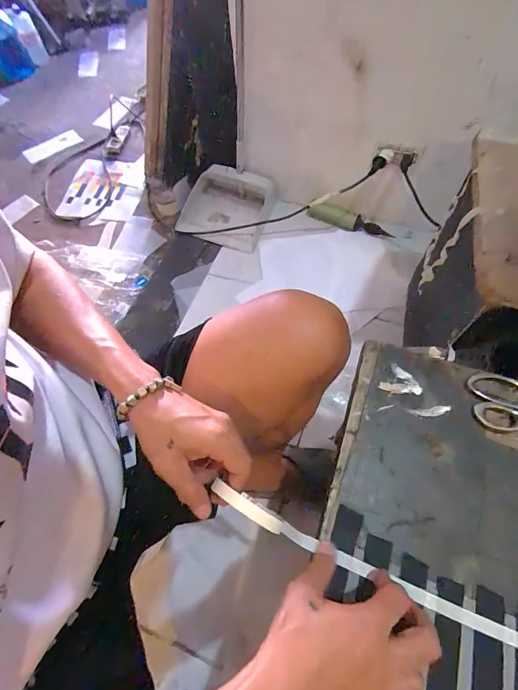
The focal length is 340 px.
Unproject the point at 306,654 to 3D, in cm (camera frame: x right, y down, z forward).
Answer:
(3.4, 22.0, 24.4)

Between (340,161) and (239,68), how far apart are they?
362 mm

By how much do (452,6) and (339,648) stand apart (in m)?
0.736

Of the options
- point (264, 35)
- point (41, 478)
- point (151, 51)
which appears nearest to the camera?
point (41, 478)

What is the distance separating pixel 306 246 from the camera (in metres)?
1.020

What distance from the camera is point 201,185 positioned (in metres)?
1.053

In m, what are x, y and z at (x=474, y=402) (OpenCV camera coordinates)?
(0.257, 0.069, 0.409)

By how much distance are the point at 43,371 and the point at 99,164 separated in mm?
1364

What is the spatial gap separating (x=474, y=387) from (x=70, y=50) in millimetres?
2362

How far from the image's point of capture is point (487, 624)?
1.043 feet

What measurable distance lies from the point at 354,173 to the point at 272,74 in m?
0.347

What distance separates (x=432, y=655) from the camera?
0.267 metres

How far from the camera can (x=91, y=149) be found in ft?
4.567

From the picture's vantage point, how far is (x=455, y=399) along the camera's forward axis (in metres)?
0.413

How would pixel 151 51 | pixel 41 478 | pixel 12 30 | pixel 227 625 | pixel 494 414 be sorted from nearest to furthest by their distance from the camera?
pixel 41 478
pixel 494 414
pixel 227 625
pixel 151 51
pixel 12 30

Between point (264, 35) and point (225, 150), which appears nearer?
point (264, 35)

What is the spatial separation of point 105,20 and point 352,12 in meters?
1.860

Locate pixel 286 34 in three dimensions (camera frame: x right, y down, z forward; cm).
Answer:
(5.7, -63.7, 70.4)

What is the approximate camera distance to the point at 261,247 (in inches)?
40.00

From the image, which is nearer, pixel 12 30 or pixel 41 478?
pixel 41 478

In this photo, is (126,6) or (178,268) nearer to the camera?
(178,268)

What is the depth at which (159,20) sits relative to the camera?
2.978 feet

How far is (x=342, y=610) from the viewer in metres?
0.269
